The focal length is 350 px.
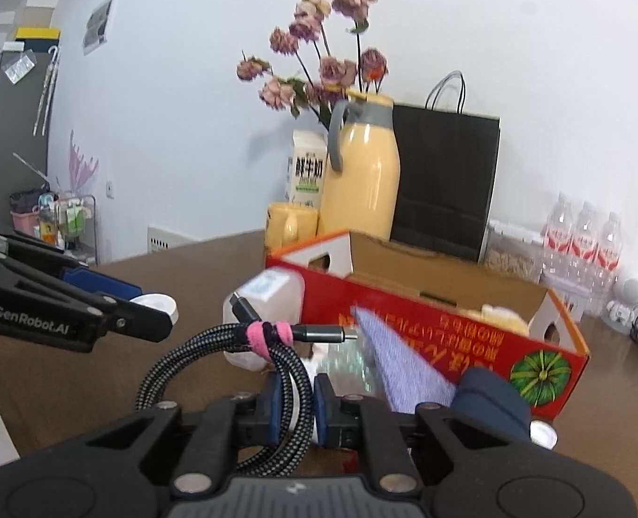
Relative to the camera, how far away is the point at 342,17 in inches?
31.20

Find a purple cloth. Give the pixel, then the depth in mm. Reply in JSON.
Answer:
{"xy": [405, 368], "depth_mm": 195}

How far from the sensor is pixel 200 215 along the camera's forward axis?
3.893 feet

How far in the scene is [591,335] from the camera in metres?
0.48

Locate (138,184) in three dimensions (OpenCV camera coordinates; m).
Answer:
(-0.781, -0.345, 1.366)

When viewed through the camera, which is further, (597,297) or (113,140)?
(113,140)

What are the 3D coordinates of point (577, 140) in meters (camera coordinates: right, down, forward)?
(0.561, -0.275, 0.575)

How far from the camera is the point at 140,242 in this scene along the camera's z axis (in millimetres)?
1421

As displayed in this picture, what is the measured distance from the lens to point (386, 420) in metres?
0.08

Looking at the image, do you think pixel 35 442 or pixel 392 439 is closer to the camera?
pixel 392 439

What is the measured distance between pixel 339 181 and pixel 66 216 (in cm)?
150.0

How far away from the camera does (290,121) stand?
0.94 metres

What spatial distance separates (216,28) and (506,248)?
114.9 centimetres

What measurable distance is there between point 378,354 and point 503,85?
0.75m

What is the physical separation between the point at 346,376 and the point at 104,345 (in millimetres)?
226

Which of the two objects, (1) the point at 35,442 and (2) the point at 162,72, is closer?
(1) the point at 35,442

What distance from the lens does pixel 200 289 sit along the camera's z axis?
1.399 ft

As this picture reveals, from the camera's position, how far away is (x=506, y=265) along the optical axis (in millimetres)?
592

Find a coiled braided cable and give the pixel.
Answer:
(285, 365)

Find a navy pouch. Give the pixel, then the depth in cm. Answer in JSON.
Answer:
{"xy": [489, 396], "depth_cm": 20.6}
